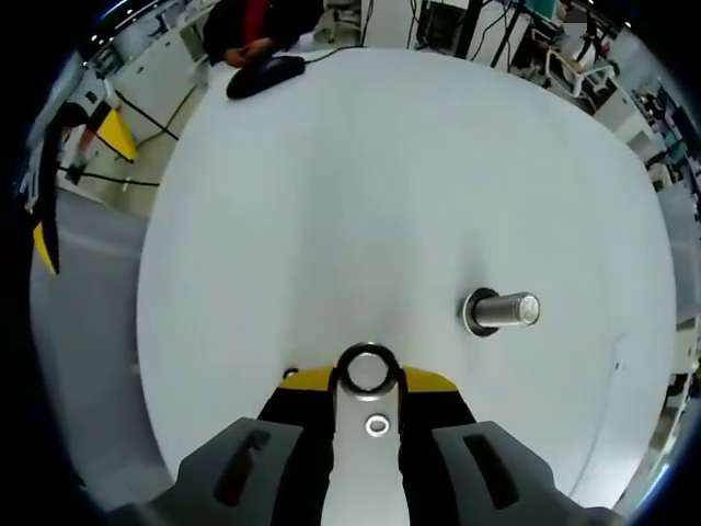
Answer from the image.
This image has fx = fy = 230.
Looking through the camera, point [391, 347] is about 15.2 centimetres away.
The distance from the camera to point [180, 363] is 14.9 centimetres.
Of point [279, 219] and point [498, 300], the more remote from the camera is point [279, 219].
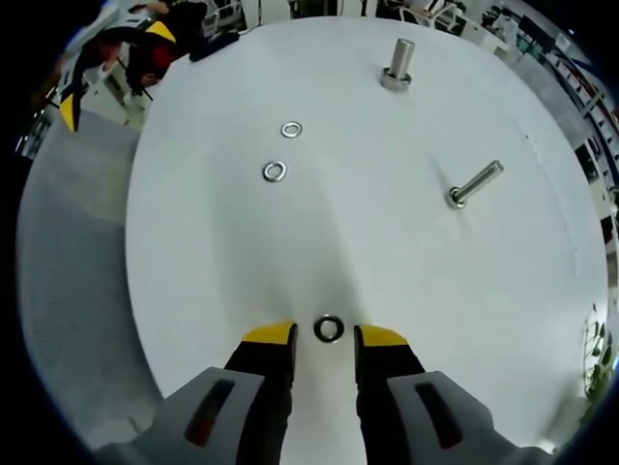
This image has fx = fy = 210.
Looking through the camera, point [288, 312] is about 12.7 centimetres away.
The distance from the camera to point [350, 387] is 11.3 centimetres.
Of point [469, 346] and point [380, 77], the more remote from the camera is point [380, 77].
